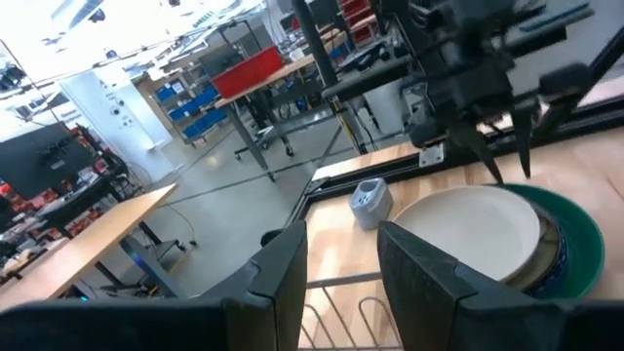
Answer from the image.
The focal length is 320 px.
| the spot at <330, 61> distance from lens | 3.7 feet |
| the spot at <212, 255> camera depth | 8.7 feet |
| the spot at <259, 65> camera range | 8.6 feet |
| depth of the spot at <598, 217> | 1.3 feet |
| farther from lens, the spot at <94, 22> or the spot at <316, 159> | The spot at <94, 22> |
| the spot at <220, 79> depth from viewpoint | 9.0 feet |
